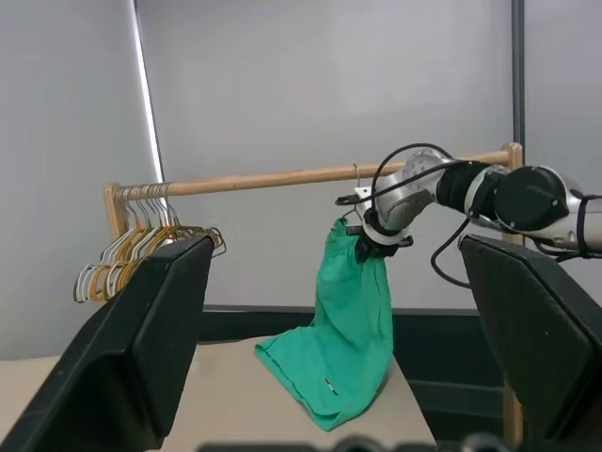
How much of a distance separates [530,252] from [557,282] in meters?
0.012

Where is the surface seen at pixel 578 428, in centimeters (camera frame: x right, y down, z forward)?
(4.9, 3.5, 6.4)

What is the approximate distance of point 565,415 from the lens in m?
0.066

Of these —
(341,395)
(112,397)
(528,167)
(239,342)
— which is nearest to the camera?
(112,397)

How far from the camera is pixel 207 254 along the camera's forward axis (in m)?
0.100

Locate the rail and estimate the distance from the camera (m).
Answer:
[273,178], 0.706 m

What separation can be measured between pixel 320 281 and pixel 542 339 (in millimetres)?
572

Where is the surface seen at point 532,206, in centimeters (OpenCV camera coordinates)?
(21.4, -1.9, 34.0)

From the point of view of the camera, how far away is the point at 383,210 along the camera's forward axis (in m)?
0.498

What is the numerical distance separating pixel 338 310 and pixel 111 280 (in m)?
0.386

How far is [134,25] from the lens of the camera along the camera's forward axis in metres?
1.353

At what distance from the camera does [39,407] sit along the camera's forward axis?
5.3 centimetres

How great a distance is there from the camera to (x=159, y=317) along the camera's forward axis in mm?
67

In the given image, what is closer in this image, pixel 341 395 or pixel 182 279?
pixel 182 279

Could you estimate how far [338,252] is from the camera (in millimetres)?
611

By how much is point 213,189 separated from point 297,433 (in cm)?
47.3

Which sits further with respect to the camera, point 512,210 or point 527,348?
point 512,210

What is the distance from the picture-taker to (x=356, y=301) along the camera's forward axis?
60.6 cm
